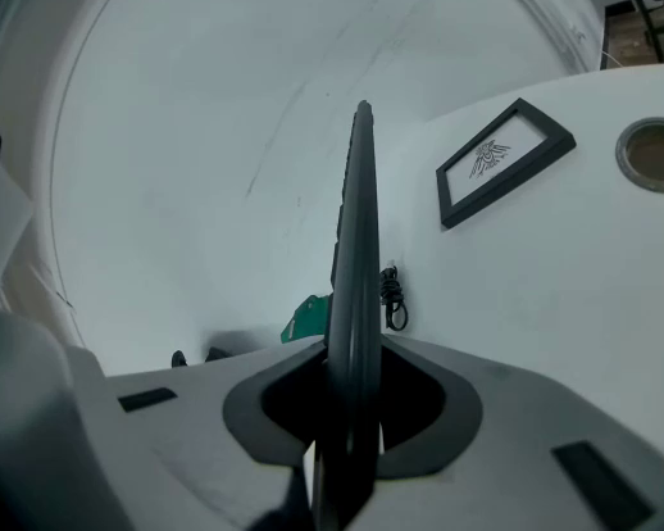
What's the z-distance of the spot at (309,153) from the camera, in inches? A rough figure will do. 17 inches
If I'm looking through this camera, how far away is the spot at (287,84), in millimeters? 341 millimeters
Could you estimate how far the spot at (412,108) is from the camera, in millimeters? 365 millimeters
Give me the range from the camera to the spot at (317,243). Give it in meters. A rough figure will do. 0.54 meters
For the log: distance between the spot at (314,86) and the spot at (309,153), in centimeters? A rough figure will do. 16 centimeters
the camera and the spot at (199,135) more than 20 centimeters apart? yep
